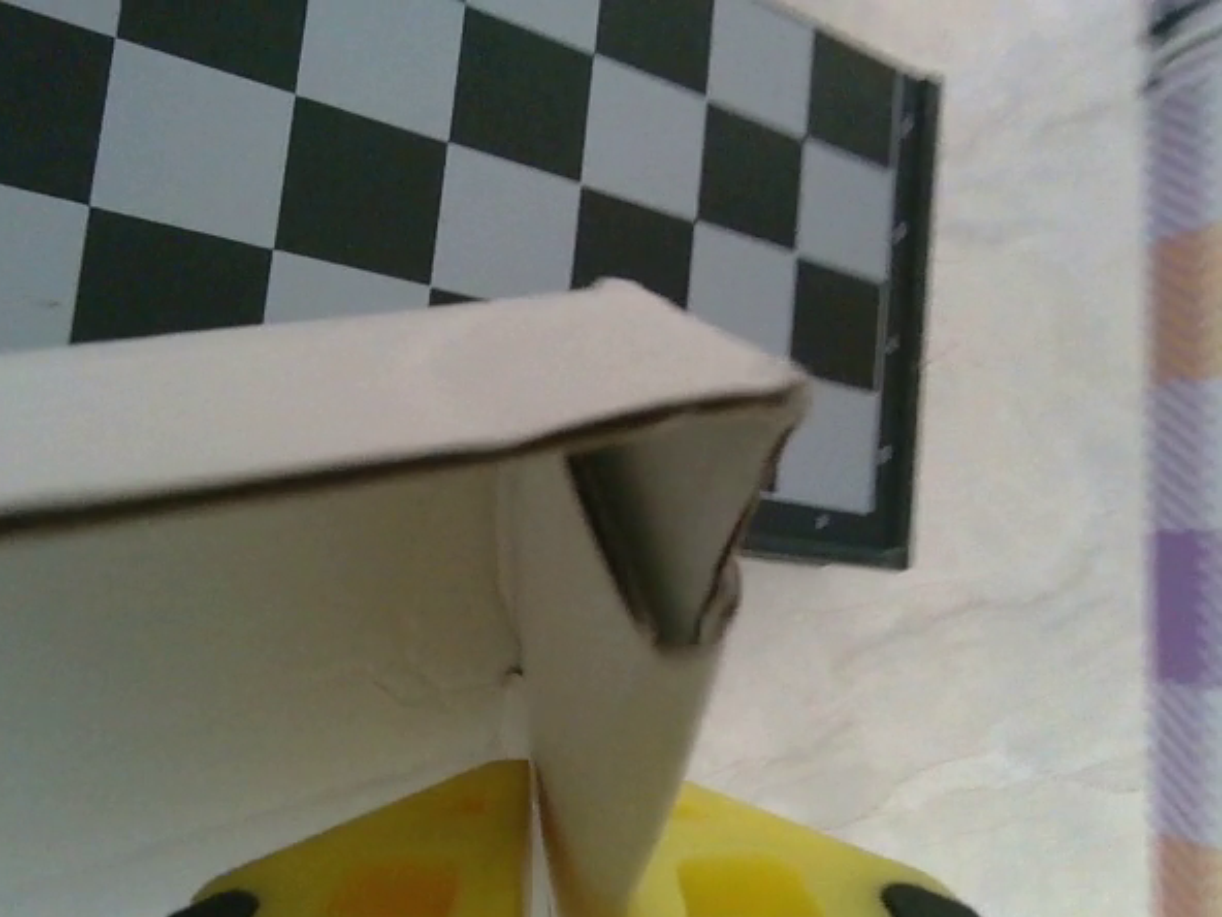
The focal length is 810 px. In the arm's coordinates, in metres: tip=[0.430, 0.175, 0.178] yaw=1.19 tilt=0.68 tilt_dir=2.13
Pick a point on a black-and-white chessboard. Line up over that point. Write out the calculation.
Black-and-white chessboard: pixel (129, 166)
Going straight down, the gripper lands at: (353, 676)
Offset right in the picture ≈ -0.053 m
Offset up in the picture ≈ 0.118 m
Picture right, in the arm's axes = (cos(yaw), sin(yaw)) = (cos(1.19), sin(1.19)) = (0.372, 0.928)
Picture up, in the arm's axes = (-sin(yaw), cos(yaw)) = (-0.928, 0.372)
Move = offset right × picture right + offset up × picture up = -0.053 × (0.372, 0.928) + 0.118 × (-0.928, 0.372) = (-0.129, -0.005) m
Goal = tip + move = (0.430, 0.175) + (-0.129, -0.005) = (0.301, 0.170) m
Distance to move = √((-0.129)² + (-0.005)²) = 0.129 m
Lined up before the move (within 0.02 m)? 0.129 ≥ 0.02, so no
